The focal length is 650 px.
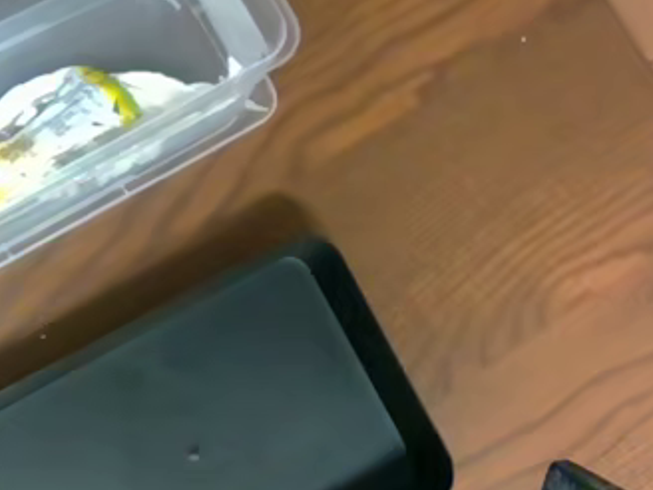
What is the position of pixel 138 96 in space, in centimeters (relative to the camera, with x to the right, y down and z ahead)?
(-11.8, -9.3, 39.5)

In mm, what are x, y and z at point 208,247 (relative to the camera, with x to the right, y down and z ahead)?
(-78, 2, 420)

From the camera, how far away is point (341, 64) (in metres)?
0.47

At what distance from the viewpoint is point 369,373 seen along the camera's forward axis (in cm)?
43.4

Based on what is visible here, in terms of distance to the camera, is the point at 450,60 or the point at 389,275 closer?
the point at 389,275

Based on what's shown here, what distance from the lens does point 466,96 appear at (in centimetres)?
49.3

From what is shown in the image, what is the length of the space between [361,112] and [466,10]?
4.53 inches

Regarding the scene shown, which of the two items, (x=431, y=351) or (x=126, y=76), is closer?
(x=126, y=76)

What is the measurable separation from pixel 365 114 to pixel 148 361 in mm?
226

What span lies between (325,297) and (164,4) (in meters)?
0.23

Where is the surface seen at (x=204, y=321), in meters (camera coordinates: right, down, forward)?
(-0.079, 0.049, 0.409)

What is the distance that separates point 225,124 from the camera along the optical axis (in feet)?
1.40

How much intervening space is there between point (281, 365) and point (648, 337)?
0.27 meters

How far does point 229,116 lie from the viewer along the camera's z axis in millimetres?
421

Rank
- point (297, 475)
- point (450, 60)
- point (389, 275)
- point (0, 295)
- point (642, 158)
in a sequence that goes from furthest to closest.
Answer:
point (642, 158)
point (450, 60)
point (389, 275)
point (297, 475)
point (0, 295)

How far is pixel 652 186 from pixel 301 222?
0.27 meters

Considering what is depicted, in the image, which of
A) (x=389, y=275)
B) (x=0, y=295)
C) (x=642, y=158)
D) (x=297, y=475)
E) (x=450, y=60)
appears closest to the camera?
(x=0, y=295)

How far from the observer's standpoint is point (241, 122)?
1.439 ft

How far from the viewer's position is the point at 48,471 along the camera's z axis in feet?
1.20

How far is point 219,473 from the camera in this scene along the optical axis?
15.62 inches

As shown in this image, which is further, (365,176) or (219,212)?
(365,176)

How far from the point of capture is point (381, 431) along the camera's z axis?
0.43 meters

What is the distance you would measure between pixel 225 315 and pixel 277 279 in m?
0.04
